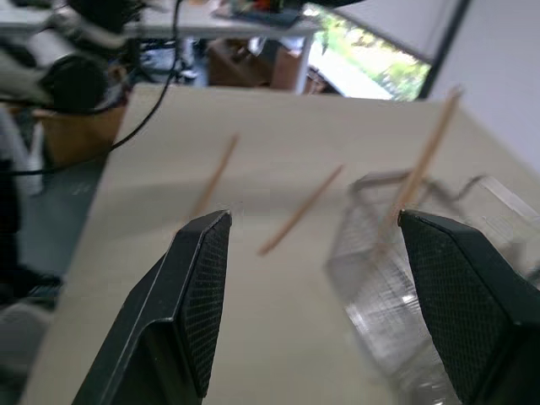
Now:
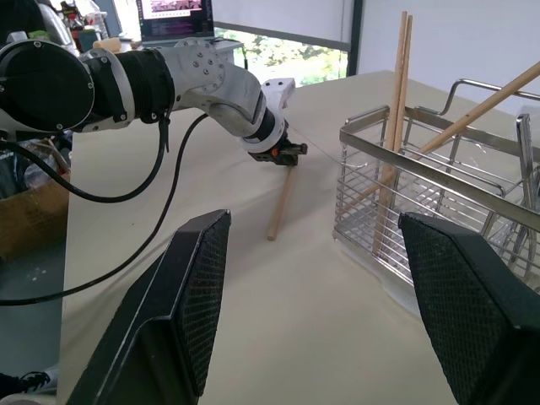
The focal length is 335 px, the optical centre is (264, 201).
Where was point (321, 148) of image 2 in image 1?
[353, 178]
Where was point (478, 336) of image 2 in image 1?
on the gripper
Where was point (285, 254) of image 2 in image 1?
[274, 276]
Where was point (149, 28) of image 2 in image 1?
out of view
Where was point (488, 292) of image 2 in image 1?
on the gripper
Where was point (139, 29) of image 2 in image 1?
out of view
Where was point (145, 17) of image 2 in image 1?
out of view
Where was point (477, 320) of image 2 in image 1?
on the gripper
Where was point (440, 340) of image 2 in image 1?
on the gripper
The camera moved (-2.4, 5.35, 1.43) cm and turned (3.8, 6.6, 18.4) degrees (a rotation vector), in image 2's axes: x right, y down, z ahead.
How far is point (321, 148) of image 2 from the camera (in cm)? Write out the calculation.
In image 1: (353, 178)
Lens distortion: small
With the camera's turn undone = (353, 178) rotated by (-3.8, -6.6, -18.4) degrees = (305, 180)
Shift in y = 180 - 148 = 32 px
Pixels from centre = 180 - 201 = -21 px
Depth = (focal length * move down - pixels from centre * move ahead) / shift = (335 * 5.35 - (-21) * 1.43) / 32 = (1792.25 - (-30.03)) / 32 = 1822.28 / 32 = 56.9 cm
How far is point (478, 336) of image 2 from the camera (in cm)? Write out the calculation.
In image 1: it moves with the camera, so can't triangulate
Depth by eye: about 6.2 cm
